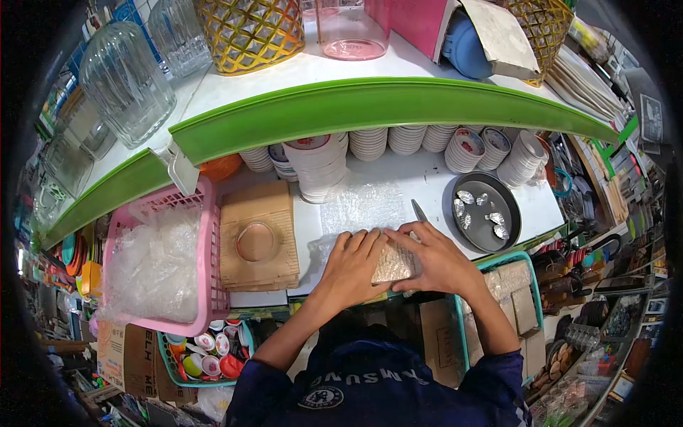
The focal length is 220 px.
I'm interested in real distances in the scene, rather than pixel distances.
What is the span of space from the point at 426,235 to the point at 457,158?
0.279 meters

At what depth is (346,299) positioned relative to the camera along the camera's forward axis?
31.1 cm

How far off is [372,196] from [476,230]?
0.270 metres

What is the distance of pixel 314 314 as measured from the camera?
0.301 m

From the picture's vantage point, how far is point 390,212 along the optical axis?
1.579ft

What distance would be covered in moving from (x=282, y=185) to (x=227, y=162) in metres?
0.140

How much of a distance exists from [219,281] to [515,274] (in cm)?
75.2

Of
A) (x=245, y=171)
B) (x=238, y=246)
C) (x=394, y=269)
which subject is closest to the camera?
(x=394, y=269)

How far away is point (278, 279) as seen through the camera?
1.230ft

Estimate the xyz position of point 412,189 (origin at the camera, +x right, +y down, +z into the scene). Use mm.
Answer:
(158, -52, 505)

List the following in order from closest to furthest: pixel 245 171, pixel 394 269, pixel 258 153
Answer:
pixel 394 269, pixel 258 153, pixel 245 171

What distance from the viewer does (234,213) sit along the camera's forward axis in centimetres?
42.6

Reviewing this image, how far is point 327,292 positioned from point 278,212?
0.194 meters

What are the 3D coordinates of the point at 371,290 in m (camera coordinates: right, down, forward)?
(0.040, 0.128, 0.338)

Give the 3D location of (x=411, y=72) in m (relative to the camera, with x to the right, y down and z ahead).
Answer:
(0.052, -0.112, 0.145)

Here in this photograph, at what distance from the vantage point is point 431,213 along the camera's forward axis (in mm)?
482

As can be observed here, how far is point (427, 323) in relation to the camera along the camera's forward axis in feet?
1.863

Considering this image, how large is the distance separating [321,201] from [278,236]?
0.419 ft

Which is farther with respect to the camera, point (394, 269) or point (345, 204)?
point (345, 204)

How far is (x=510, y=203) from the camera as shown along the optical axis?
0.490 metres

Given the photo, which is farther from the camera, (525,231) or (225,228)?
(525,231)

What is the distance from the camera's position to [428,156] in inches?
21.61

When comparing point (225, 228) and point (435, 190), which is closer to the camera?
point (225, 228)
